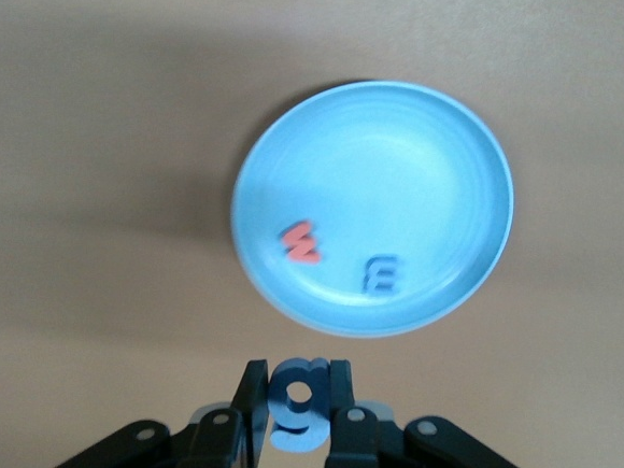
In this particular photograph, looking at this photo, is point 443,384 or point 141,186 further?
point 443,384

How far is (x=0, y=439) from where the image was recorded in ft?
1.421

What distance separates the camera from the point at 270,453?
1.440 feet

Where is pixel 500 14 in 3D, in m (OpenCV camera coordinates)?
(0.119, -0.138, 0.255)

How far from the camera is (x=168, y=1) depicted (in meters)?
0.256

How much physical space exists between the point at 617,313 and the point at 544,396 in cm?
10.7

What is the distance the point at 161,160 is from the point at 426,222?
0.199 metres

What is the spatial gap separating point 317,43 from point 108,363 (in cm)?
33.0

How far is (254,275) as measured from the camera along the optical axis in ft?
1.028

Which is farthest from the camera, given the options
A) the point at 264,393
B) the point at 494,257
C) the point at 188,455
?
the point at 494,257

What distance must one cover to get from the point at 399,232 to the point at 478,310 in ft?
0.353

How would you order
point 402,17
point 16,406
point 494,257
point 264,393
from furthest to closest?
1. point 16,406
2. point 494,257
3. point 402,17
4. point 264,393

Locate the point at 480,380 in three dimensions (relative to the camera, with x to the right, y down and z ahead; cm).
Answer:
(16.0, 13.9, 39.0)

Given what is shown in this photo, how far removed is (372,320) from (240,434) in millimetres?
238

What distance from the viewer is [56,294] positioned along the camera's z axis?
0.353 meters

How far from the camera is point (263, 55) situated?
0.879 feet

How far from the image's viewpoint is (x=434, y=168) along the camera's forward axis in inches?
11.55

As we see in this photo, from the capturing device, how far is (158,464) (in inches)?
4.18

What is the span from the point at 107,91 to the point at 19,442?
15.02 inches

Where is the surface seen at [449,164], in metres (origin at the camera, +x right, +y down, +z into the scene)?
(0.097, -0.050, 0.290)

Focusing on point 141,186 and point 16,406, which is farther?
point 16,406

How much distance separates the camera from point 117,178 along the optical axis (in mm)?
307
